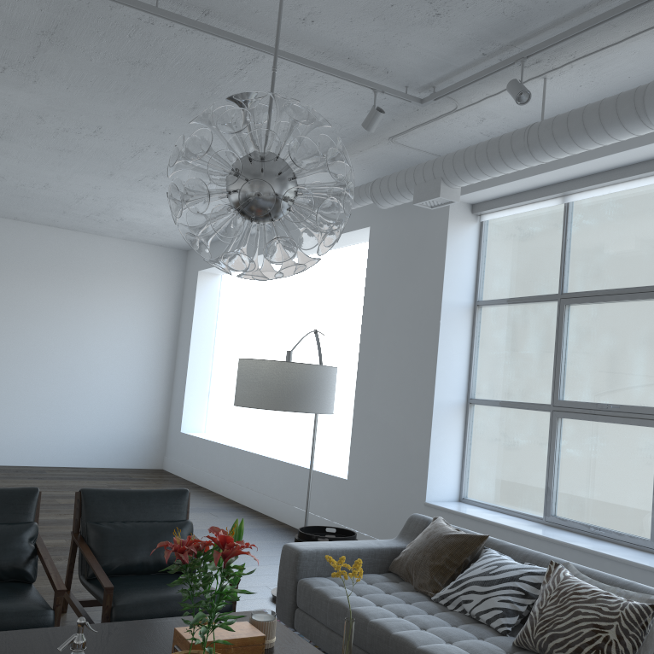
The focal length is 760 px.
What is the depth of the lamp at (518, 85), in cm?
388.2
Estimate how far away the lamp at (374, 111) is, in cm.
444.9
